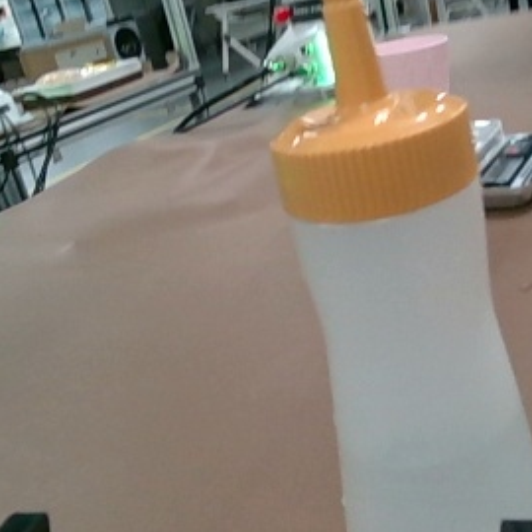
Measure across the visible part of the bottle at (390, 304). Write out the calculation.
Physical size ≈ 4.6 cm
Opposite edges: (321, 317), (489, 286)
Size in pixels = √((489 - 321)² + (317 - 286)²) = 171 px
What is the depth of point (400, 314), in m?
0.195
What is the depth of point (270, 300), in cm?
50.4
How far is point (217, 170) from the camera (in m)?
0.884
